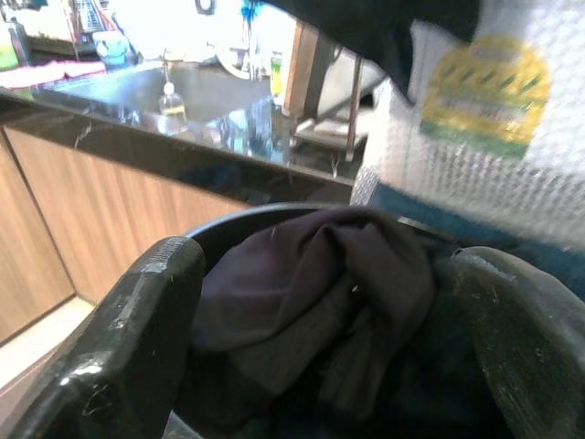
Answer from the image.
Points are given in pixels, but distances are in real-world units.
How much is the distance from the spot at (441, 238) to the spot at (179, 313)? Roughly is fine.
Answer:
33 cm
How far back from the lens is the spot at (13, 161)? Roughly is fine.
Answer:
93 cm
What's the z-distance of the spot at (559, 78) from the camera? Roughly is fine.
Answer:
25 cm
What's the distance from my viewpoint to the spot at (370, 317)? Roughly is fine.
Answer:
25 cm
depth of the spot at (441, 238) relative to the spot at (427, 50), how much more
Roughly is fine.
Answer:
7 cm
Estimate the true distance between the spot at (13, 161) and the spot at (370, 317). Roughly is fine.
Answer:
105 cm
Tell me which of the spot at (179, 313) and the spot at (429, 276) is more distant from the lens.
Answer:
the spot at (429, 276)
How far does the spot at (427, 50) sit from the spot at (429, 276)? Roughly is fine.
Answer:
18 cm
